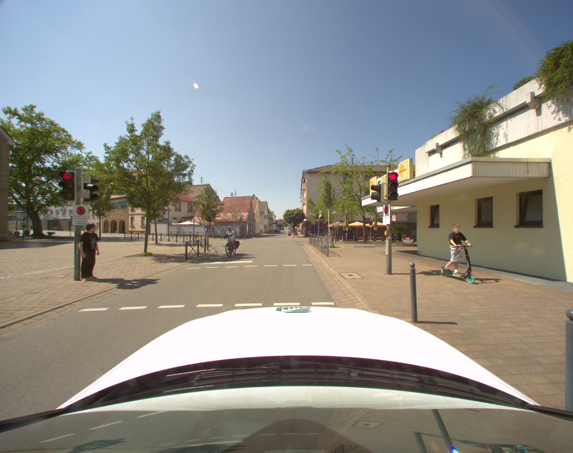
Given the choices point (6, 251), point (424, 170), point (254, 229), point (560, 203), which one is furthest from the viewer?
point (254, 229)

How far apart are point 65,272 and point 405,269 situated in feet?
38.2

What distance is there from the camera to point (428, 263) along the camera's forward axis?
7951mm

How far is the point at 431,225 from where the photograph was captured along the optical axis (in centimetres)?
997

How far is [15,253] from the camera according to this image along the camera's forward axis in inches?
482

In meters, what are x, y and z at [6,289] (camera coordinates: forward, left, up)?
(5.30, 7.03, -1.58)

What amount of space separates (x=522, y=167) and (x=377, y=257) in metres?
5.49

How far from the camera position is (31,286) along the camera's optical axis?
221 inches

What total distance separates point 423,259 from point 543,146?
16.1 ft

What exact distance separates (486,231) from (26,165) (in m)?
41.4

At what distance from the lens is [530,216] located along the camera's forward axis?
6.12m

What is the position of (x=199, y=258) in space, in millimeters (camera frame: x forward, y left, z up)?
(11113, 4709, -1726)

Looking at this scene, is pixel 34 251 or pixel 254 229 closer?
pixel 34 251

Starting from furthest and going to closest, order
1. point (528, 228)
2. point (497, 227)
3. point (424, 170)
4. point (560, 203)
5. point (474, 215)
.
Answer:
point (424, 170)
point (474, 215)
point (497, 227)
point (528, 228)
point (560, 203)

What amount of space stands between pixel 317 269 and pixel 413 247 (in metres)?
10.3

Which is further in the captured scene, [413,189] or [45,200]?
[45,200]

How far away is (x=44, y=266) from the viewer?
838 centimetres

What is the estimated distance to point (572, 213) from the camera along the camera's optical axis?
5.13 m

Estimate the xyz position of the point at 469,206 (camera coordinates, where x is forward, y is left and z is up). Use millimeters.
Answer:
(7915, -6606, 686)

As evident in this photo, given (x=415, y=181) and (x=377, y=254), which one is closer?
(x=415, y=181)

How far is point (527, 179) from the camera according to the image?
20.0 ft

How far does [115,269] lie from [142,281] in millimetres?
2598

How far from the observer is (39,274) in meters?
7.17
